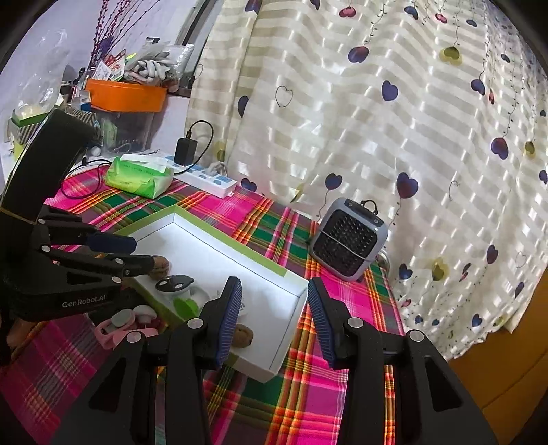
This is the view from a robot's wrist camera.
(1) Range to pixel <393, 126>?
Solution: 394 mm
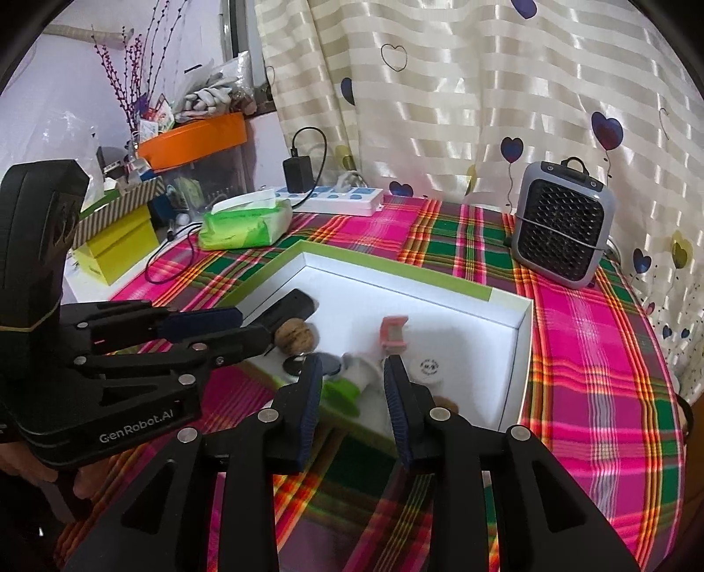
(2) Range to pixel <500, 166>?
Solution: 357 mm
